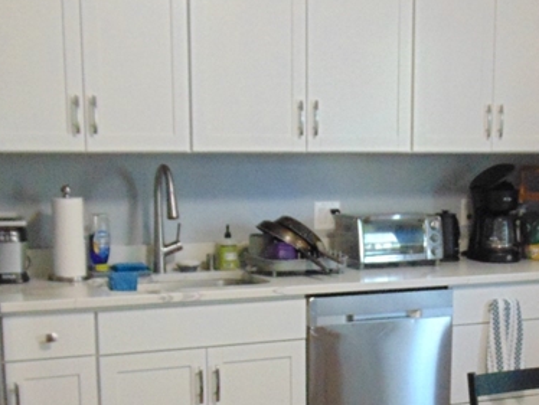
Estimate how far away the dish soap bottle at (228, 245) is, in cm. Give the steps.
Edges: (226, 224), (226, 270)
Actual size: about 18.4 cm
Size in pixels = 270 - 224 = 46 px
Focal length: about 1060 px
Depth = focal length * actual size / size in pixels = 1060 * 18.4 / 46 = 424.0 cm
